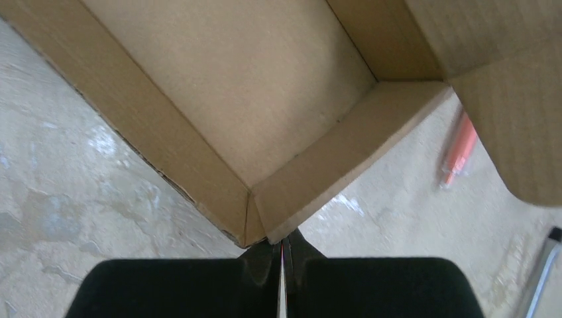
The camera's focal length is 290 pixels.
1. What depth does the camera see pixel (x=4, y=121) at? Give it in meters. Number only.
0.124
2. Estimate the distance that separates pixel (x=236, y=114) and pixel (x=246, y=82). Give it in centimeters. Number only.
1.6
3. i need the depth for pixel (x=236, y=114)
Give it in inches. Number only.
5.5
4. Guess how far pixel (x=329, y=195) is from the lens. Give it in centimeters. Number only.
10.5
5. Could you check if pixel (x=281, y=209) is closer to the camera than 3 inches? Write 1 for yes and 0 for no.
0
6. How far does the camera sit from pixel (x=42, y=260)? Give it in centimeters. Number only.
14.0
